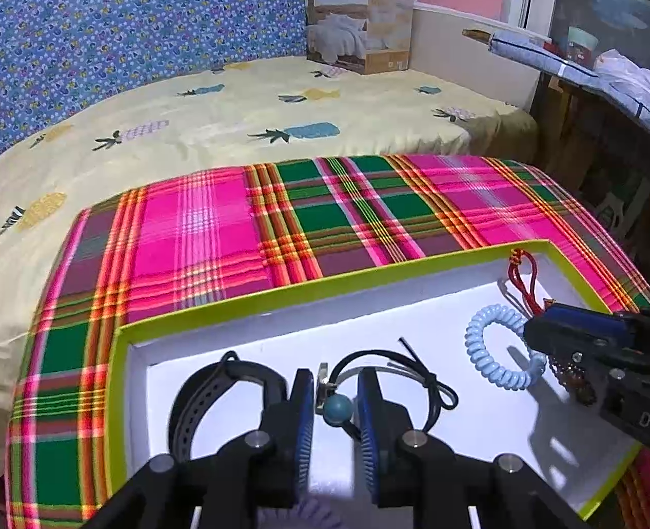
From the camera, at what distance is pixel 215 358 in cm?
14.8

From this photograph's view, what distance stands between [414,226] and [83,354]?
0.816 ft

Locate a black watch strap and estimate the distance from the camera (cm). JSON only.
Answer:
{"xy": [215, 384], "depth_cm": 12.3}

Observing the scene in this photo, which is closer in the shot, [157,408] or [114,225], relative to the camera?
[157,408]

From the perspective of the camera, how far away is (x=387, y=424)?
0.082 meters

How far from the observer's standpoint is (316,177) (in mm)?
281

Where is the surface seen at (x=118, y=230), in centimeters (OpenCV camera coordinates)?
(-17.2, -3.2, 22.1)

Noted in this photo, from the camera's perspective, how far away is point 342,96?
0.798 meters

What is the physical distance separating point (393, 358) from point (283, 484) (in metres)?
0.100

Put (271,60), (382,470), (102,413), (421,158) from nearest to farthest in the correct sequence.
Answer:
(382,470)
(102,413)
(421,158)
(271,60)

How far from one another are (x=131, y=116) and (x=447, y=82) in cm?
119.6

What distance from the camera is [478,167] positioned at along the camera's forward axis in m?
0.332

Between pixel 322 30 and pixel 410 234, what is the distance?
4.506ft

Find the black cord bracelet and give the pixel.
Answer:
(433,386)

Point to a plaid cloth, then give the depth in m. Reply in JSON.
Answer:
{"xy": [339, 210], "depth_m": 0.247}

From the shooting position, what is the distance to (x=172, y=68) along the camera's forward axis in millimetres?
958

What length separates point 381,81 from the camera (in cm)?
105.0

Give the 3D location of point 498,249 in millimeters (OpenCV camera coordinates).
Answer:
(109, -12, 177)

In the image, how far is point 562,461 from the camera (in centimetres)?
10.6

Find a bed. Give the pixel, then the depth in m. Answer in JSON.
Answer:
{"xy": [236, 113], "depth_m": 0.668}

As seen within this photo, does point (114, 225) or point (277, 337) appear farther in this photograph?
point (114, 225)
